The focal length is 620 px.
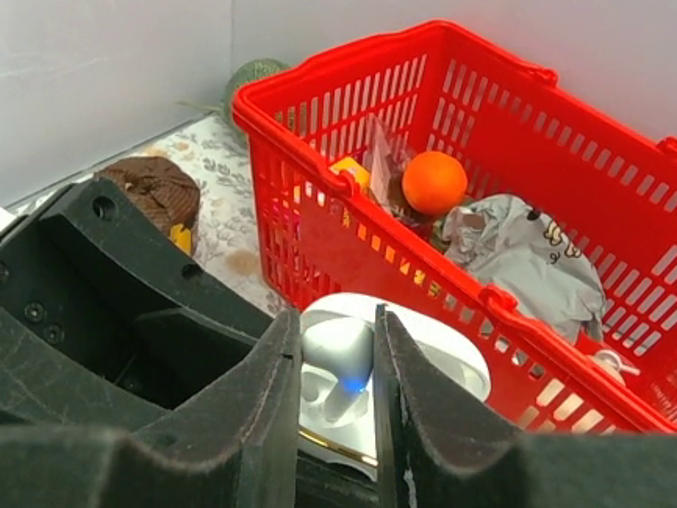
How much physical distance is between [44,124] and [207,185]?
0.212 m

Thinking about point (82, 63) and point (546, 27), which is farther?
point (82, 63)

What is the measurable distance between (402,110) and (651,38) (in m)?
0.274

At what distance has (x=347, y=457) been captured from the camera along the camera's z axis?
0.154 meters

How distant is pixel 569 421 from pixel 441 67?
1.466 feet

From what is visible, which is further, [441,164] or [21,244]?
[441,164]

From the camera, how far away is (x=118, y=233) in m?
0.177

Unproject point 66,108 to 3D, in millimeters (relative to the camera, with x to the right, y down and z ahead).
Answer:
(-345, -185, 776)

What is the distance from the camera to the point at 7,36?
0.663 m

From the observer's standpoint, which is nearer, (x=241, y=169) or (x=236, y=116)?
(x=236, y=116)

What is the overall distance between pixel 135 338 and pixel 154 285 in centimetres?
2.6

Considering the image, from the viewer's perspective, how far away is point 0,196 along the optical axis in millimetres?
774

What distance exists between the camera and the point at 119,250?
175 millimetres

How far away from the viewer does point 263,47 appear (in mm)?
907

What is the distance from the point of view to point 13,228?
17.5 cm

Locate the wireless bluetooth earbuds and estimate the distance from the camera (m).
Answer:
(344, 368), 0.145 m

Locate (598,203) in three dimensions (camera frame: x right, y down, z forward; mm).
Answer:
(277, -54, 650)

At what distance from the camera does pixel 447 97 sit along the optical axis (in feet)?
2.412

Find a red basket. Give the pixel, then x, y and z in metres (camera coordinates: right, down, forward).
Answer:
[501, 304], at (0.108, 0.033, 0.407)
